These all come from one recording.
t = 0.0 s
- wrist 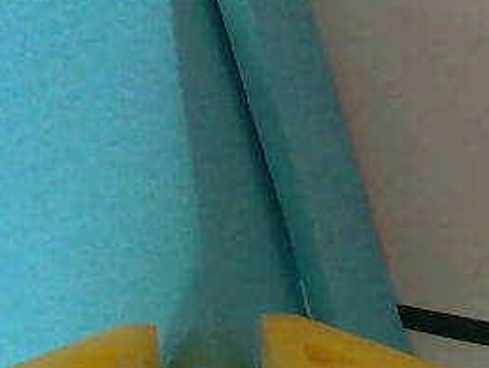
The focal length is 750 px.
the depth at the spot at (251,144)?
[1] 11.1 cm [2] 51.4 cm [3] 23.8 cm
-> [1] 11.1 cm
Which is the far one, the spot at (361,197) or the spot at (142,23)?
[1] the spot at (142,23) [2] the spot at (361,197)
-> [2] the spot at (361,197)
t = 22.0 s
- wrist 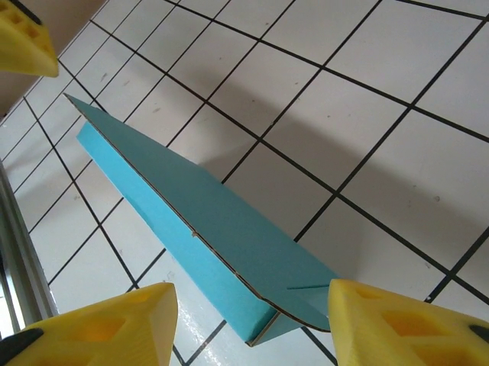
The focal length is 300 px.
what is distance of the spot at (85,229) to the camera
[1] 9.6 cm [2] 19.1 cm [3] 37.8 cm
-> [3] 37.8 cm
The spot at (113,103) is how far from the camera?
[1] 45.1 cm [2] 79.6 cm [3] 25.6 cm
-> [1] 45.1 cm
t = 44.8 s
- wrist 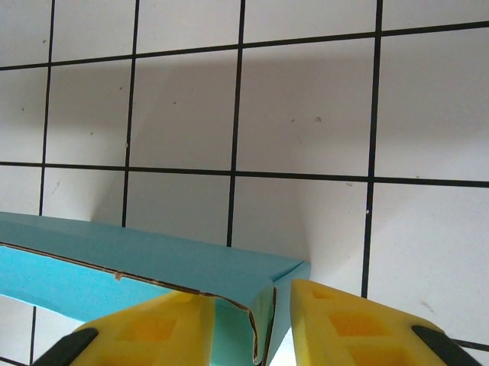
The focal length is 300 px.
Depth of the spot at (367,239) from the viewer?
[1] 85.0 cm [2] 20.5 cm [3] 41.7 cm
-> [2] 20.5 cm
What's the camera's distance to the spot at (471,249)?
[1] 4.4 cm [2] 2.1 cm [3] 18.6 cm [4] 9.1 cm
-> [3] 18.6 cm
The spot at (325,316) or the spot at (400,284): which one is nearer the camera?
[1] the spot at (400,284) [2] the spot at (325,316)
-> [2] the spot at (325,316)
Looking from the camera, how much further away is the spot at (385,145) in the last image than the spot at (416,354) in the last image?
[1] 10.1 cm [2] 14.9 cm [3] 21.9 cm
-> [2] 14.9 cm
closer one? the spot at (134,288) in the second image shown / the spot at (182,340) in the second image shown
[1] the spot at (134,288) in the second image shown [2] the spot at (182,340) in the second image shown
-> [2] the spot at (182,340) in the second image shown
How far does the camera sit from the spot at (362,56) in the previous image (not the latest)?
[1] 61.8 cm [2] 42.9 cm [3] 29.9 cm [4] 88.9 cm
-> [3] 29.9 cm
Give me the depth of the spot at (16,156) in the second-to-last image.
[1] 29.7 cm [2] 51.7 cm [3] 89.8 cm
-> [2] 51.7 cm
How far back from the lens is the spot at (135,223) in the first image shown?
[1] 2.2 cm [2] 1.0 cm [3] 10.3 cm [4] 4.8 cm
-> [3] 10.3 cm
